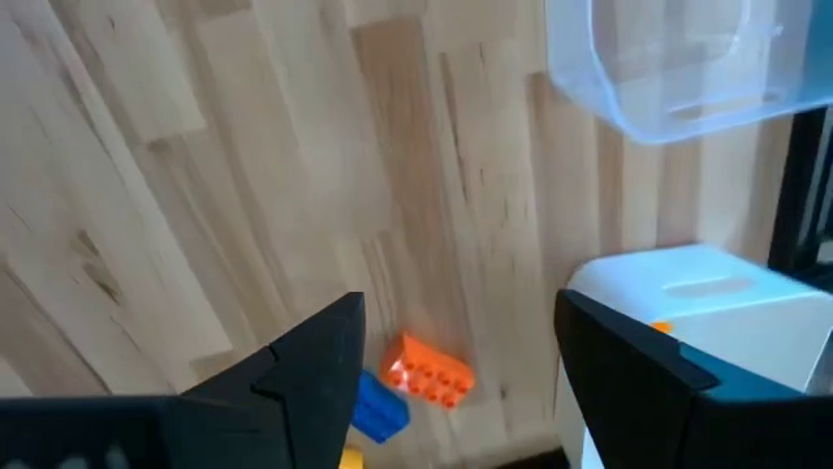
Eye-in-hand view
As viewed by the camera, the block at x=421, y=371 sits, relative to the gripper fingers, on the left.
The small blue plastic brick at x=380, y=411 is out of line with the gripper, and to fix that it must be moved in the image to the right.
